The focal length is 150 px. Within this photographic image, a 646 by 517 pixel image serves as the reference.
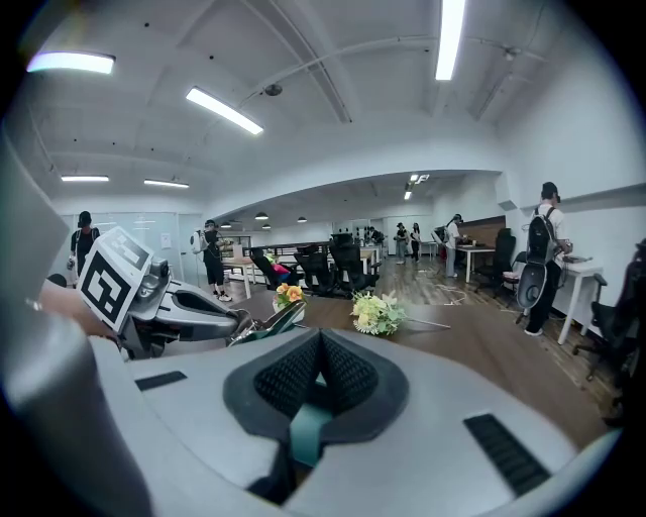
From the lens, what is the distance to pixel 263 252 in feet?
6.93

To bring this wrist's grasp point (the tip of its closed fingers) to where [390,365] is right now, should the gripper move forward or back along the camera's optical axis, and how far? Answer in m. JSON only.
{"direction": "back", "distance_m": 0.046}

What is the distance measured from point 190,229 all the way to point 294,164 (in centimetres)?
425.0

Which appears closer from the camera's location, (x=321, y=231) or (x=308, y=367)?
(x=308, y=367)

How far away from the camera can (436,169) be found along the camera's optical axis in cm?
195.3

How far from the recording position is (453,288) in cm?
240.1

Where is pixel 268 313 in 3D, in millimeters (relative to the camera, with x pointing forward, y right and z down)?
(615, -238, 249)

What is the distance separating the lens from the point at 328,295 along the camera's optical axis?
7.345ft

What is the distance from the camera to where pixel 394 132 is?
6.936ft

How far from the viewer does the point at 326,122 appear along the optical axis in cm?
253.7

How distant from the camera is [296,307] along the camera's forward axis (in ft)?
0.70

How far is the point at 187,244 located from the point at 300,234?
12.771 ft

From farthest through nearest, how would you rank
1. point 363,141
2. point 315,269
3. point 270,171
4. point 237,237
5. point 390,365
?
point 237,237, point 270,171, point 363,141, point 315,269, point 390,365

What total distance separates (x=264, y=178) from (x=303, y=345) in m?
4.03

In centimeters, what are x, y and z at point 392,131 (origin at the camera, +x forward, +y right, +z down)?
(212.3, 120.3, -219.7)

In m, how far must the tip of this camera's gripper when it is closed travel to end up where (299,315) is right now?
0.48

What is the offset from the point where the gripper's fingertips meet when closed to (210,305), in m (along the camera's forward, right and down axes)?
(0.078, -0.157, 0.019)

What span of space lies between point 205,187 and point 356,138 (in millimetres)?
5276

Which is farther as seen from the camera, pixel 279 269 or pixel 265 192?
pixel 265 192

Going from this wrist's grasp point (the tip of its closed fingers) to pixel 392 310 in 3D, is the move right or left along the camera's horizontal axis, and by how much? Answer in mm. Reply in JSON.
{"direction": "right", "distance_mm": 219}

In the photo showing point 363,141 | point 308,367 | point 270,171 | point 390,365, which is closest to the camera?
point 390,365

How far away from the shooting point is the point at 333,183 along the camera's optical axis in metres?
2.75

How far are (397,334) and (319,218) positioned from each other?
4.67 meters

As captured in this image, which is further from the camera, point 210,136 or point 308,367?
point 210,136

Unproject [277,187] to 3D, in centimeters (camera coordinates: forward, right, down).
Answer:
(323.2, -107.2, -156.9)

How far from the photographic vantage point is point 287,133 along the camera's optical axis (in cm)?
285.1

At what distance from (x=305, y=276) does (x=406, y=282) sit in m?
2.35
